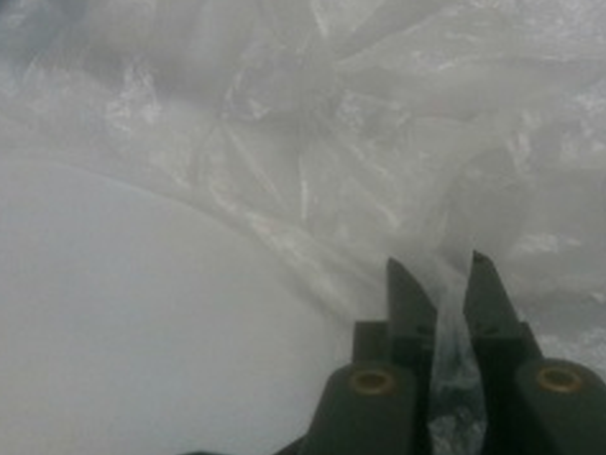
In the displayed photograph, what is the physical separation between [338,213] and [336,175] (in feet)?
0.039

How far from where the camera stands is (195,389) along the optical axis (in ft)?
0.413

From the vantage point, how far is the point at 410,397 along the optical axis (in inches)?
2.62

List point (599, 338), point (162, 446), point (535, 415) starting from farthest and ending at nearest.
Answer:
point (162, 446) → point (599, 338) → point (535, 415)

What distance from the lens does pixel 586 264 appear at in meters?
0.105

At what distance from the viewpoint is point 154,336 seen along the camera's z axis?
131 mm

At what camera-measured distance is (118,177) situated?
13.5 cm

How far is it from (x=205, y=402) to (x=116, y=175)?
0.183 ft

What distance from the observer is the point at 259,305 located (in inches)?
4.42

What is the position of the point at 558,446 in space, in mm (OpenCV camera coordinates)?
(28, 24, 56)

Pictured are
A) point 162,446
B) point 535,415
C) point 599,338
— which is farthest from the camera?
point 162,446

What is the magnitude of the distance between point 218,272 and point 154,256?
0.072ft

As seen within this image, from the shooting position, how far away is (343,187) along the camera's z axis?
128mm

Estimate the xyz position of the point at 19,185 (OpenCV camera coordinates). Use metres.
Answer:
(-0.065, -0.010, 0.141)

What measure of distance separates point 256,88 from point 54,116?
0.050 meters

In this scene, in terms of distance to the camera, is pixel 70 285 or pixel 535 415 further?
pixel 70 285

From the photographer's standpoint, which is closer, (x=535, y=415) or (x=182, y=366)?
(x=535, y=415)

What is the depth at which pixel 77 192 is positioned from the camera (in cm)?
13.4

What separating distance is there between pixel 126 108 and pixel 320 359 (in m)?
0.083

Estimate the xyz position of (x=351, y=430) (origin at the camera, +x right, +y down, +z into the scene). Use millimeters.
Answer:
(6, 23, 62)

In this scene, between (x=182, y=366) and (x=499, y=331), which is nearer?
(x=499, y=331)

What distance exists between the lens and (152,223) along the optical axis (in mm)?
126

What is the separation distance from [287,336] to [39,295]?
65 mm
